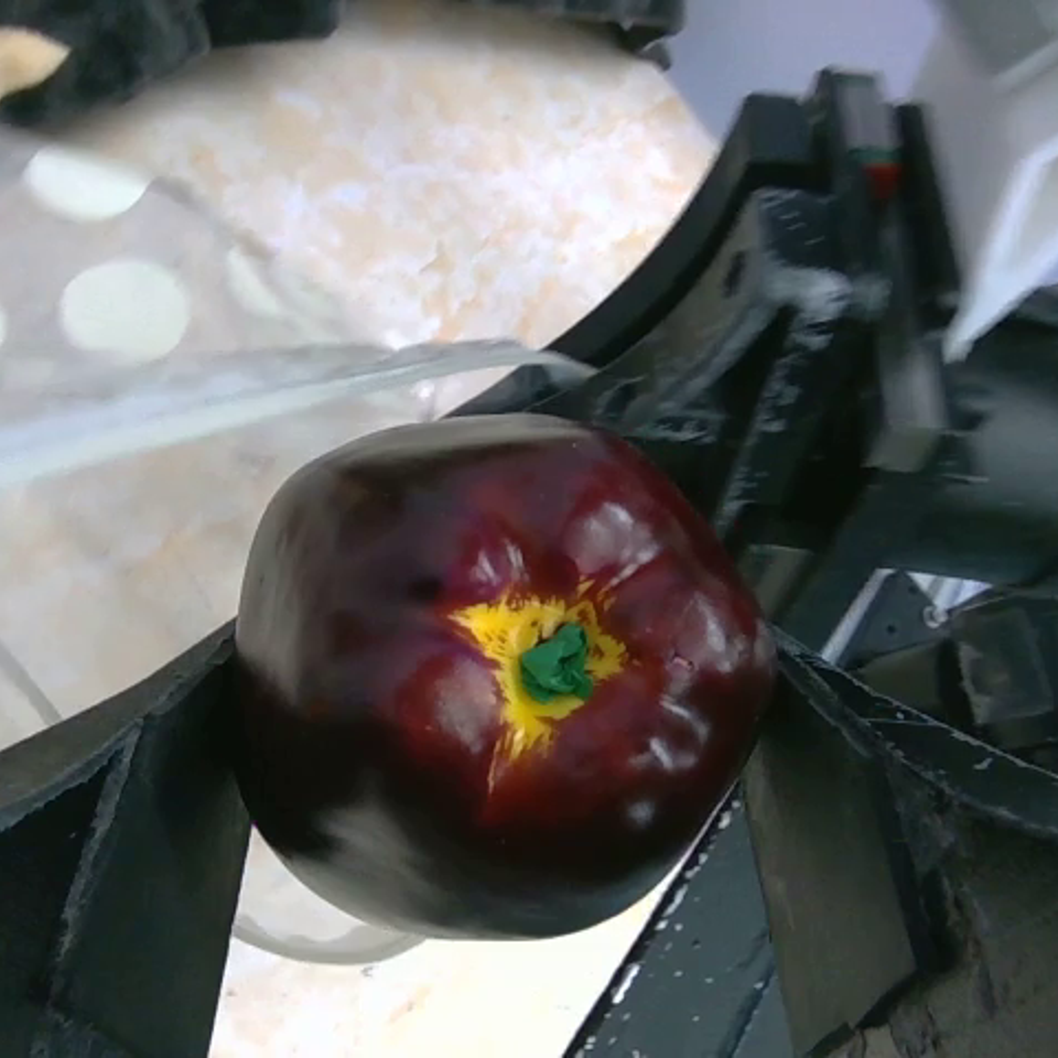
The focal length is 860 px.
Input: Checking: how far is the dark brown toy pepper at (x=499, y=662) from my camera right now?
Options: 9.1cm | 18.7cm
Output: 9.1cm
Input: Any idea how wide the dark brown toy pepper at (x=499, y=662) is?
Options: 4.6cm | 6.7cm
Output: 6.7cm
